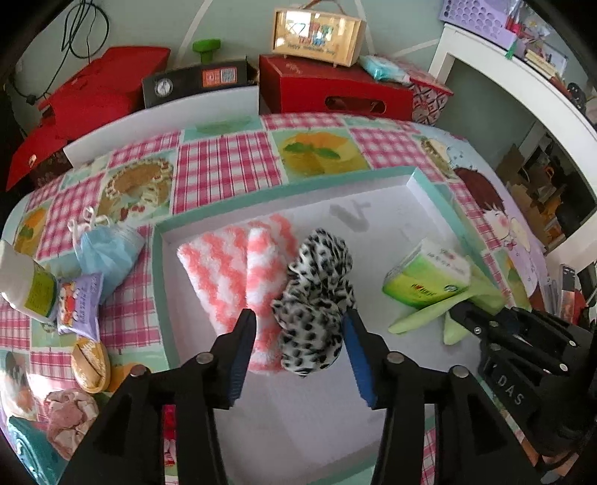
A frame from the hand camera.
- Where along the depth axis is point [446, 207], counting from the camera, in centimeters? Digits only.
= 21.7
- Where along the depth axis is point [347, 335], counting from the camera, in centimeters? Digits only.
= 10.8
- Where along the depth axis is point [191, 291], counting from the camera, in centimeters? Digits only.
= 17.2
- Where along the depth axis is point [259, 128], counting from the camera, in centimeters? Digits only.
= 28.4
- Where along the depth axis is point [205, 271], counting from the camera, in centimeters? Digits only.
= 14.2
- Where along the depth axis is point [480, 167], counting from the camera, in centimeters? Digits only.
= 32.2
